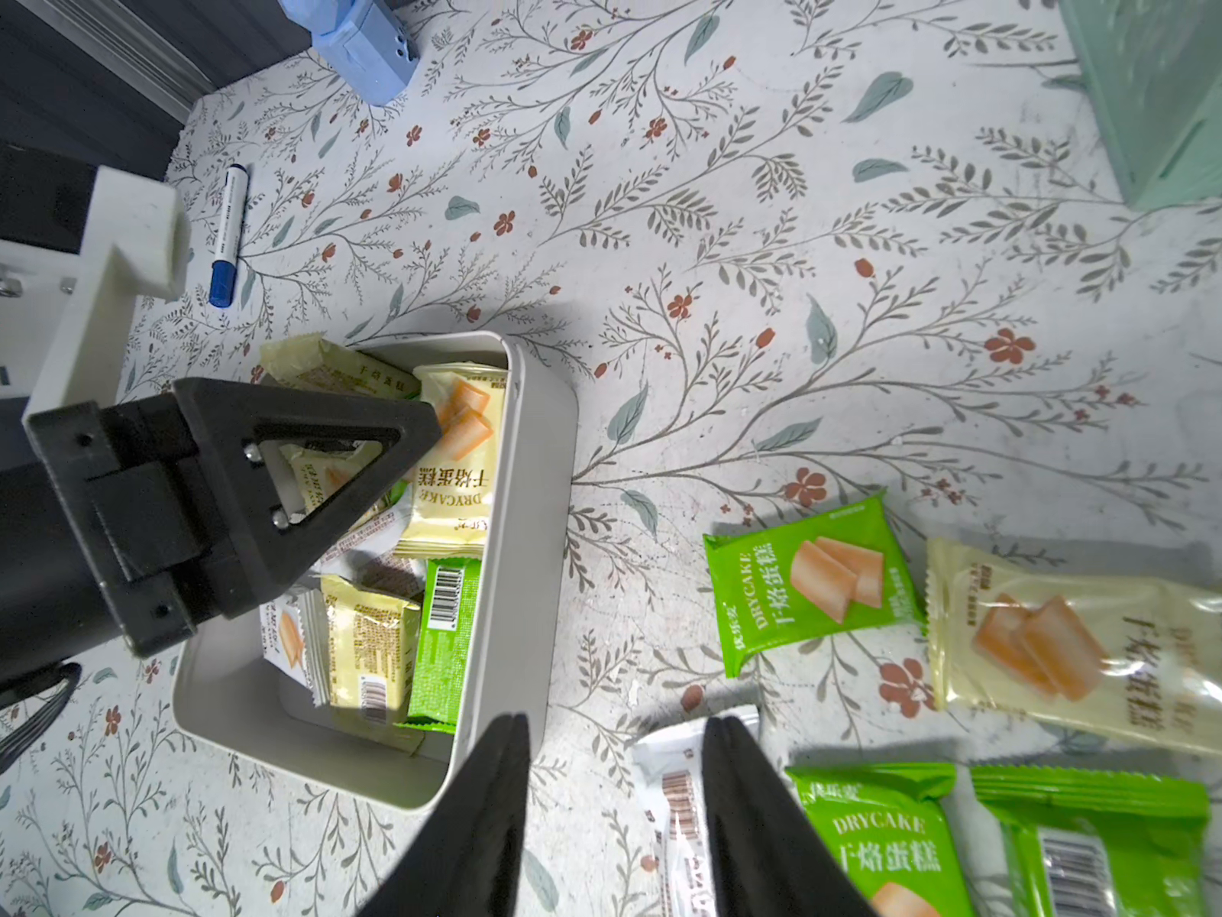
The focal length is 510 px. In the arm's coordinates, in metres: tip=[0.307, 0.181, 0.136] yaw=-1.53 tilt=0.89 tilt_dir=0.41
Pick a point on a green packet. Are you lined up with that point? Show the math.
Green packet: at (1103, 835)
Spot straight below the gripper: (752, 692)
Gap right in the image: about 0.100 m
Gap up in the image: about -0.030 m
Image right, in the arm's axes = (cos(yaw), sin(yaw)) = (cos(-1.53), sin(-1.53)) = (0.041, -0.999)
Image up, in the arm's axes = (-sin(yaw), cos(yaw)) = (0.999, 0.041)
Move = gap right * image right + gap up * image up = 0.100 * (0.041, -0.999) + (-0.030) * (0.999, 0.041) = (-0.026, -0.101) m
Goal = tip + move = (0.307, 0.181) + (-0.026, -0.101) = (0.281, 0.080) m
Length of the move = sqrt((-0.026)^2 + (-0.101)^2) = 0.104 m
Lined up (within 0.02 m)? 0.104 >= 0.02, so no
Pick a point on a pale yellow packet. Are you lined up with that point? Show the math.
Pale yellow packet: at (1128, 657)
Spot straight below the gripper: (752, 692)
Gap right in the image: about 0.116 m
Gap up in the image: about 0.014 m
Image right, in the arm's axes = (cos(yaw), sin(yaw)) = (cos(-1.53), sin(-1.53)) = (0.041, -0.999)
Image up, in the arm's axes = (-sin(yaw), cos(yaw)) = (0.999, 0.041)
Move = gap right * image right + gap up * image up = 0.116 * (0.041, -0.999) + 0.014 * (0.999, 0.041) = (0.019, -0.115) m
Goal = tip + move = (0.307, 0.181) + (0.019, -0.115) = (0.326, 0.066) m
Length of the move = sqrt(0.019^2 + (-0.115)^2) = 0.117 m
Lined up (within 0.02 m)? 0.117 >= 0.02, so no
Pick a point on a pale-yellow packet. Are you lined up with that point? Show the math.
Pale-yellow packet: at (446, 529)
Spot straight below the gripper: (752, 692)
Gap right in the image: about -0.121 m
Gap up in the image: about 0.061 m
Image right, in the arm's axes = (cos(yaw), sin(yaw)) = (cos(-1.53), sin(-1.53)) = (0.041, -0.999)
Image up, in the arm's axes = (-sin(yaw), cos(yaw)) = (0.999, 0.041)
Move = gap right * image right + gap up * image up = -0.121 * (0.041, -0.999) + 0.061 * (0.999, 0.041) = (0.056, 0.123) m
Goal = tip + move = (0.307, 0.181) + (0.056, 0.123) = (0.363, 0.304) m
Length of the move = sqrt(0.056^2 + 0.123^2) = 0.135 m
Lined up (within 0.02 m)? 0.135 >= 0.02, so no
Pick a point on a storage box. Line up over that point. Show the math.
Storage box: at (217, 695)
Spot straight below the gripper: (752, 692)
Gap right in the image: about -0.275 m
Gap up in the image: about -0.010 m
Image right, in the arm's axes = (cos(yaw), sin(yaw)) = (cos(-1.53), sin(-1.53)) = (0.041, -0.999)
Image up, in the arm's axes = (-sin(yaw), cos(yaw)) = (0.999, 0.041)
Move = gap right * image right + gap up * image up = -0.275 * (0.041, -0.999) + (-0.010) * (0.999, 0.041) = (-0.021, 0.274) m
Goal = tip + move = (0.307, 0.181) + (-0.021, 0.274) = (0.286, 0.455) m
Length of the move = sqrt((-0.021)^2 + 0.274^2) = 0.275 m
Already lined up (within 0.02 m)? 0.275 >= 0.02, so no
